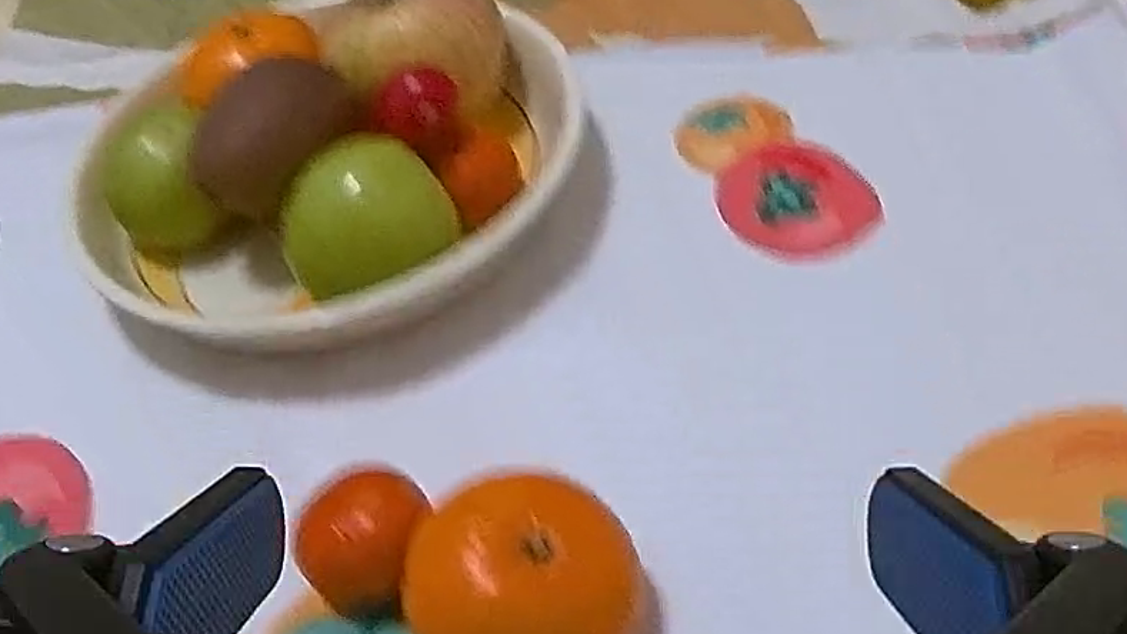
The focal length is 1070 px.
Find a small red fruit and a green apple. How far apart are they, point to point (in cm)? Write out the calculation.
Small red fruit: at (412, 103), depth ≈ 34.5 cm
Green apple: at (364, 213), depth ≈ 32.5 cm
Offset across the image ≈ 3.8 cm
Depth offset = 34.5 − 32.5 = 2.0 cm
Straight-line distance = √(offset across the image² + depth offset²) = √(3.8² + 2.0²) = 4.3 cm
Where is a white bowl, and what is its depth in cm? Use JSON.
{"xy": [340, 323], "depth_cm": 31.4}
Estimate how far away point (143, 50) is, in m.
0.866
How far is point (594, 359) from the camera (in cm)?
33.4
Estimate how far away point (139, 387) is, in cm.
34.3
